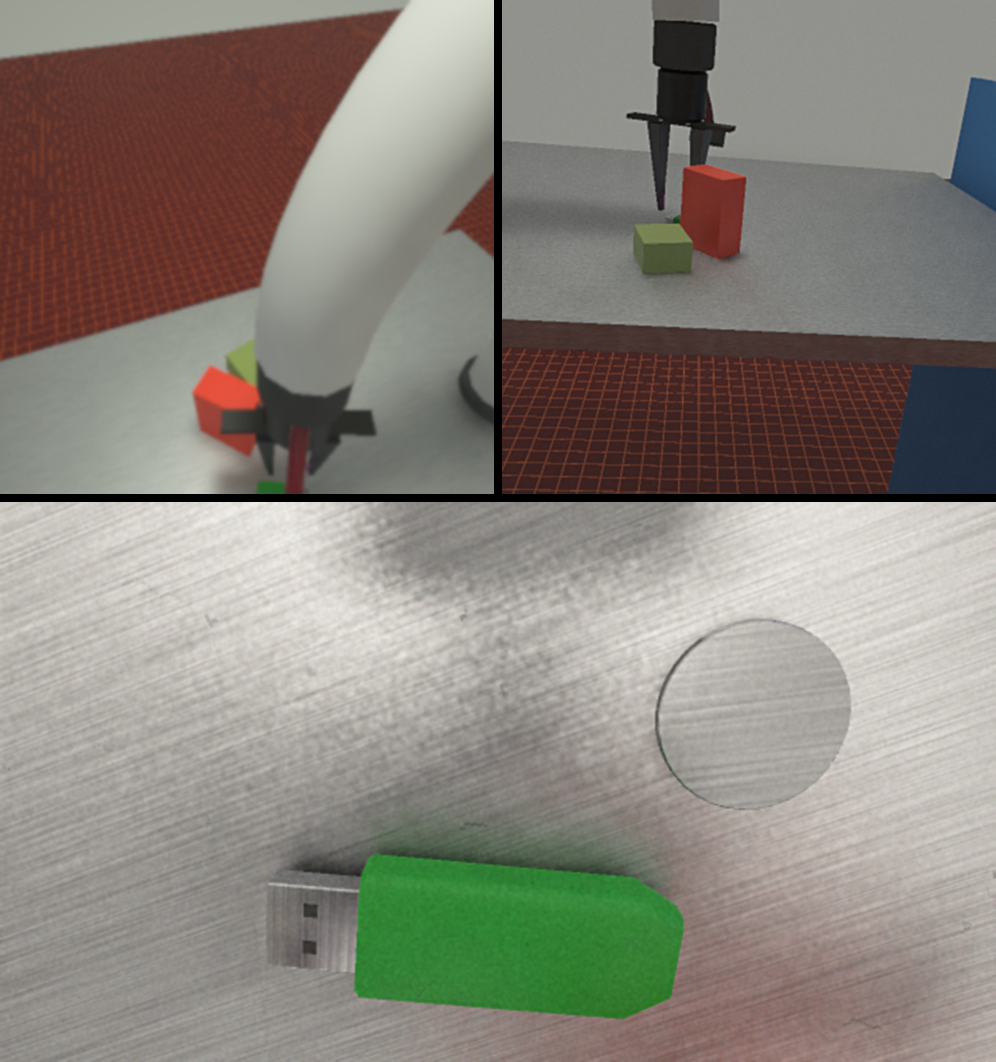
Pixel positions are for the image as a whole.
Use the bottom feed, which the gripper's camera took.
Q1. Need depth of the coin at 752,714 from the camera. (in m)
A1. 0.093 meters

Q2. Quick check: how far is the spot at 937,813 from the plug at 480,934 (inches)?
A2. 2.5 inches

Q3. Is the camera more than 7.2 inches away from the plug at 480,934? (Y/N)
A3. N

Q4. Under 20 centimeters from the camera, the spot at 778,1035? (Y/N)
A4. Y

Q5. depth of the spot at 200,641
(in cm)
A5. 9.2 centimeters

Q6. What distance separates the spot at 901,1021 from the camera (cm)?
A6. 10.9 centimeters

